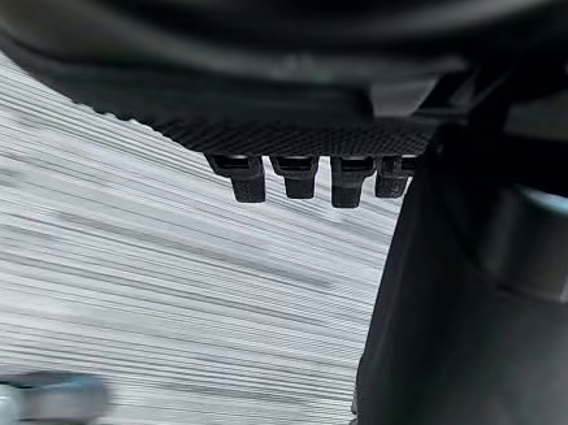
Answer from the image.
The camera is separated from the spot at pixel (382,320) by 5.9 centimetres.
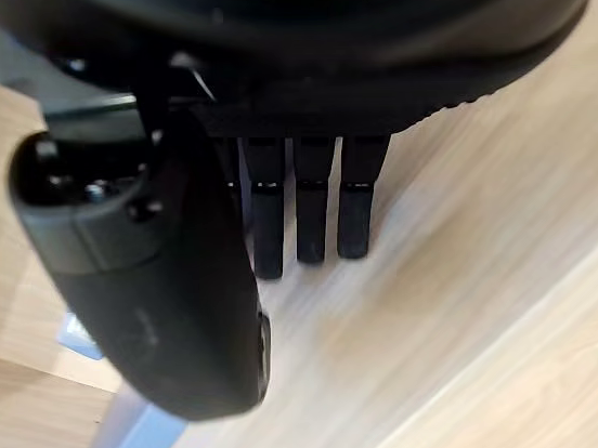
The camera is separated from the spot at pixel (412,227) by 12.8 centimetres.
